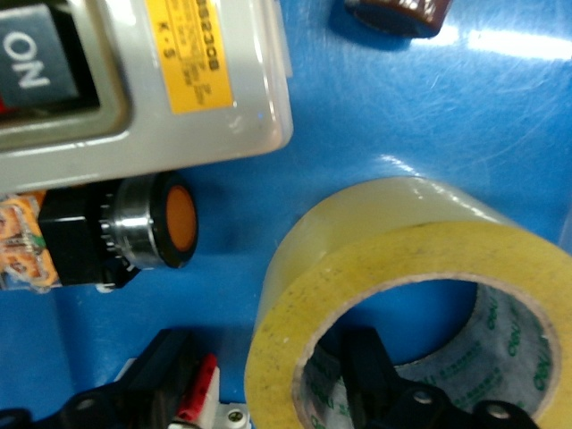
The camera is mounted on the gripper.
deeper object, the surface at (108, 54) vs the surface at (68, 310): the surface at (68, 310)
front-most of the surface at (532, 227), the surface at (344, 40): the surface at (344, 40)
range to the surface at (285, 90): 87 mm
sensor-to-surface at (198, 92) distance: 76 mm
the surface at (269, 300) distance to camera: 102 mm
